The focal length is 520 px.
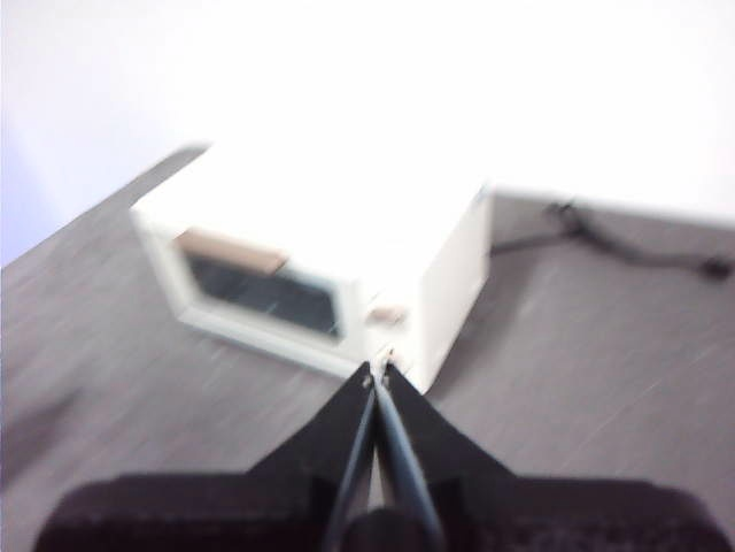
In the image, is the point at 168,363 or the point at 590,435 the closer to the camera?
the point at 590,435

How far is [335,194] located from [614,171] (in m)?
0.499

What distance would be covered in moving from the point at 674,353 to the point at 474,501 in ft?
2.144

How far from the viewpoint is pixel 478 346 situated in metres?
0.645

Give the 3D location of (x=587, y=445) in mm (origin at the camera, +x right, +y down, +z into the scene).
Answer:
(215, 175, 532)

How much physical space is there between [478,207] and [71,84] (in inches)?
41.38

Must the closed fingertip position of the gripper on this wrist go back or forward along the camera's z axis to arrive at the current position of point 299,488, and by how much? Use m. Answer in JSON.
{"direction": "back", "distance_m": 0.078}

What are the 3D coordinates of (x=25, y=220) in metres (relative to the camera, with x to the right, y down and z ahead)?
(-0.887, -0.136, 1.314)

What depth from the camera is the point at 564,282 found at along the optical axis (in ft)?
2.349

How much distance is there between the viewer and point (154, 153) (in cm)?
117.2

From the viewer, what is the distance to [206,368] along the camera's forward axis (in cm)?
65.8

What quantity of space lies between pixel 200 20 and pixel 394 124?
1.299 feet

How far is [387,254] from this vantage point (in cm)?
47.0

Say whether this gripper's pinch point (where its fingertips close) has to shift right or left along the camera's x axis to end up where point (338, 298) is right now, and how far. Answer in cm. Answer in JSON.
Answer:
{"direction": "left", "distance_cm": 3.9}

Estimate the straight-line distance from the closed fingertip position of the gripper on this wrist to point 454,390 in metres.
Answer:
0.487

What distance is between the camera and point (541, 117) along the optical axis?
31.85 inches

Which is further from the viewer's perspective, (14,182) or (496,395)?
(14,182)

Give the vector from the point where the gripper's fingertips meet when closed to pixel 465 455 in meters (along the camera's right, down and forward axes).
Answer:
(0.015, 0.004, -0.048)

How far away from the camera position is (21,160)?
4.147ft

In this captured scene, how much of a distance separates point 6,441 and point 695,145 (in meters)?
0.970

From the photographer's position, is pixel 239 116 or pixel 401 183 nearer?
pixel 401 183

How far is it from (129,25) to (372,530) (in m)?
1.163

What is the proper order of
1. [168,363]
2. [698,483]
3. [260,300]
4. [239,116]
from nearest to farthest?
[698,483] < [260,300] < [168,363] < [239,116]

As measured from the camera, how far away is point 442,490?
68 millimetres

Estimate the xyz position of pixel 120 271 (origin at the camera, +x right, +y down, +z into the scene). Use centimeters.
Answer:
(-40.7, -0.4, 82.4)

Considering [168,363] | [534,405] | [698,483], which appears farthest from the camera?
[168,363]

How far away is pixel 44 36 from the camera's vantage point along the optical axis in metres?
1.124
